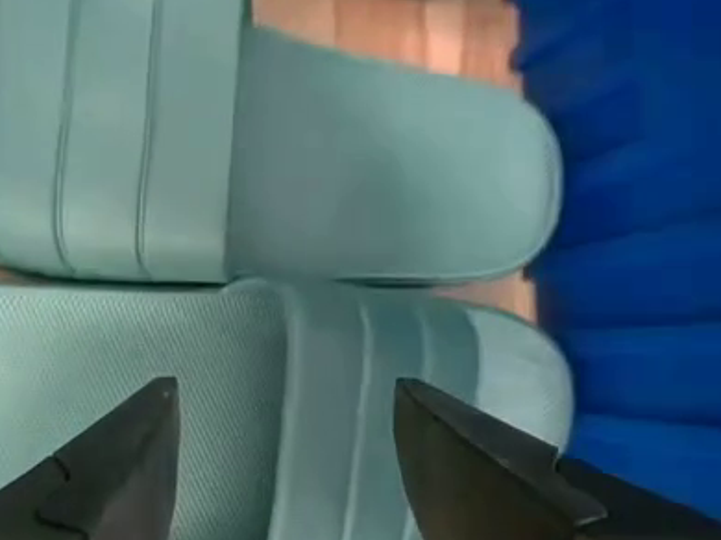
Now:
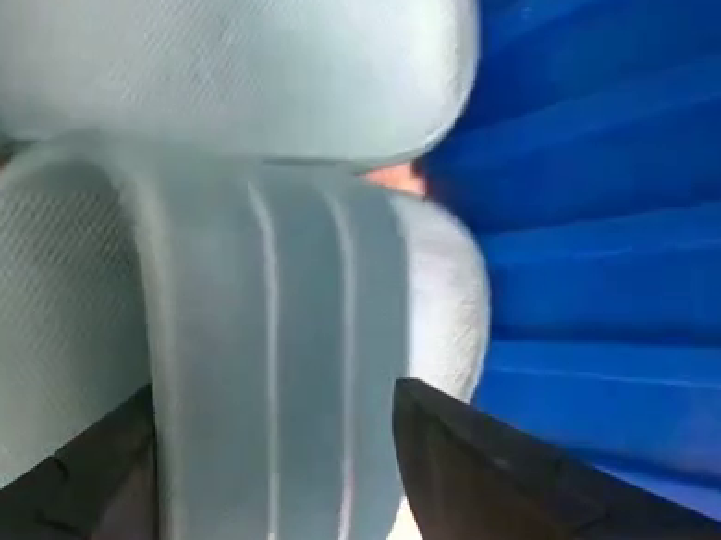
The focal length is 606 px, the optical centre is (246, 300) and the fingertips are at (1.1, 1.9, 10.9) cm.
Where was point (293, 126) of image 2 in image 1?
[422, 259]
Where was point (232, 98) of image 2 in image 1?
[381, 242]
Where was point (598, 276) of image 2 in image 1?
[662, 367]
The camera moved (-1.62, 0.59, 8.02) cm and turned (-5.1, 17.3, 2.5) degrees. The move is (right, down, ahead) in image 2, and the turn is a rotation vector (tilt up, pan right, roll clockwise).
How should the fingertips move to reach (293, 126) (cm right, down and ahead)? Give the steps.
Match in image 1: (422, 259)
Lens distortion: small
With the camera's turn undone = (422, 259) rotated by (5.1, -17.3, -2.5) degrees = (232, 203)
Parallax in y = 203 - 126 = 77 px
Pixels from centre = 203 - 300 = -97 px
Depth = (focal length · move down - pixels from centre · move ahead) / parallax = (606 · 0.59 - (-97) · 8.02) / 77 = (357.54 - (-777.94)) / 77 = 1135.48 / 77 = 14.7 cm
Right of the camera = (x - centre x) · depth / focal length = (293 - 246) · 14.7 / 606 = 1.1 cm
Down from the camera = (y - centre y) · depth / focal length = (126 - 300) · 14.7 / 606 = -4.2 cm
From the fingertips = (right, down, depth) - fingertips = (1.1, -4.2, 14.7) - (1.1, 1.9, 10.9) = (0.0, -6.1, 3.8) cm
Would closing now pinch that exact spot? no
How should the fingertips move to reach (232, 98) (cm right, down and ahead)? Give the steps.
Match in image 1: (381, 242)
Lens distortion: small
With the camera's turn undone = (381, 242) rotated by (5.1, -17.3, -2.5) degrees = (192, 186)
Parallax in y = 186 - 98 = 88 px
Pixels from centre = 186 - 300 = -114 px
Depth = (focal length · move down - pixels from centre · move ahead) / parallax = (606 · 0.59 - (-114) · 8.02) / 88 = (357.54 - (-914.28)) / 88 = 1271.82 / 88 = 14.5 cm
Right of the camera = (x - centre x) · depth / focal length = (232 - 246) · 14.5 / 606 = -0.3 cm
Down from the camera = (y - centre y) · depth / focal length = (98 - 300) · 14.5 / 606 = -4.8 cm
From the fingertips = (right, down, depth) - fingertips = (-0.3, -4.8, 14.5) - (1.1, 1.9, 10.9) = (-1.4, -6.7, 3.6) cm
Would closing now pinch that exact spot? no
